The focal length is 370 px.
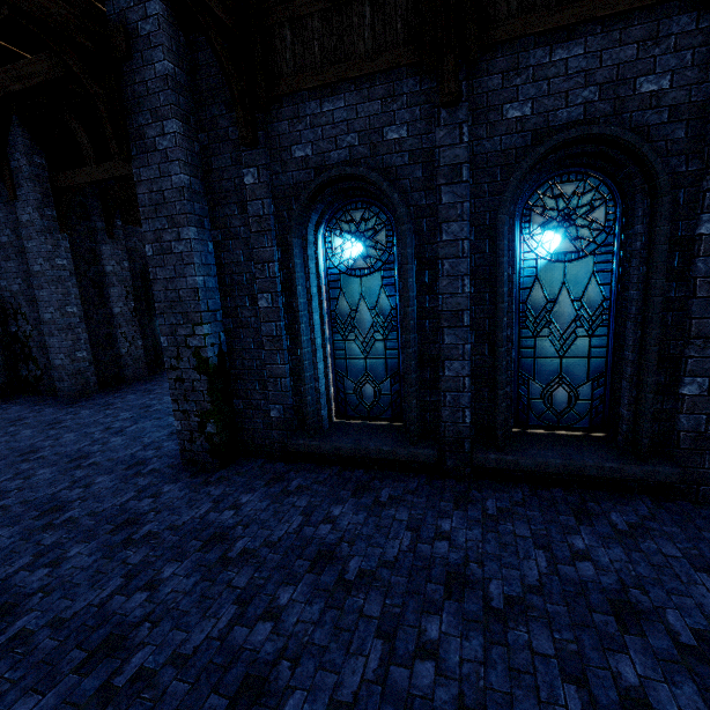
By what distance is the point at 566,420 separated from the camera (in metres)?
5.54

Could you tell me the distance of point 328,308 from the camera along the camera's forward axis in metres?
6.38

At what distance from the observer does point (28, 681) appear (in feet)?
10.3

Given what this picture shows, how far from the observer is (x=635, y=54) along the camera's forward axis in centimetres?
420

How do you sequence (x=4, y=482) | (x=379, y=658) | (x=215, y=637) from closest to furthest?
(x=379, y=658)
(x=215, y=637)
(x=4, y=482)

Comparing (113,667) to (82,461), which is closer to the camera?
(113,667)

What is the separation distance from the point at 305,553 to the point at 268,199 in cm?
508

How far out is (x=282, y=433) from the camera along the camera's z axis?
21.8ft

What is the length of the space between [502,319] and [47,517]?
23.5ft

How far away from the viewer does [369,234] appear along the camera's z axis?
19.4ft

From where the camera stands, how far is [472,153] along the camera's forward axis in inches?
193

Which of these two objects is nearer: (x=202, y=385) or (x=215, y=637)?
(x=215, y=637)

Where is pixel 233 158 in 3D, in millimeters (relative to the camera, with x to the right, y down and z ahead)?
(-1947, -3139, 5978)

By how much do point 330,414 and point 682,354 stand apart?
5.13 m

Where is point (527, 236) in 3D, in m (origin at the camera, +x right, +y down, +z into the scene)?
(2.46, -1.68, 5.24)

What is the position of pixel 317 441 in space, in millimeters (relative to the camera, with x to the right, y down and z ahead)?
(-614, 1426, 6117)

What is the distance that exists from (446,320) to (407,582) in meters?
3.34

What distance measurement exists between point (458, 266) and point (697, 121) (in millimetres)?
2977

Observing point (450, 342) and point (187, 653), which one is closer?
point (187, 653)

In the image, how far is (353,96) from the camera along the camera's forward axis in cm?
523

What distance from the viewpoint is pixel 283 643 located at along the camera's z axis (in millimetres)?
3293

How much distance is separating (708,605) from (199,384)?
22.8 ft

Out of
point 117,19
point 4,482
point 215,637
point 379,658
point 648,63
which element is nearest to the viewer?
point 379,658
